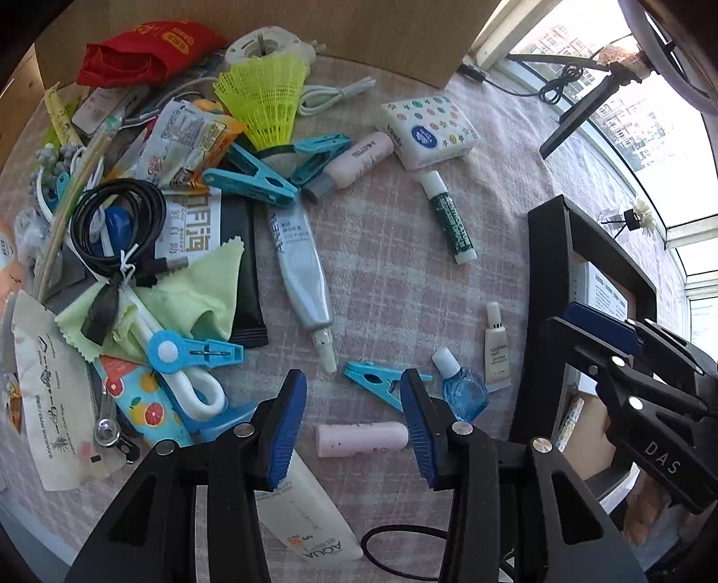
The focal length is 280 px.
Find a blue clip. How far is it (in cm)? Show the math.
Position in the image: (377, 379)
Opposite edges: (371, 392), (387, 368)
Apparent size = √((387 - 371)² + (392 - 368)²) = 29 px
Real size ≈ 1.6 cm
Depth = focal length × real size / apparent size = 280 × 1.6 / 29 = 15.4 cm
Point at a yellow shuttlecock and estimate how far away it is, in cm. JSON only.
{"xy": [260, 92], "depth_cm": 12.1}
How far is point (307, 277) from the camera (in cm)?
14.3
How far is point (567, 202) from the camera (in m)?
0.166
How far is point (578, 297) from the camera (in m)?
0.177
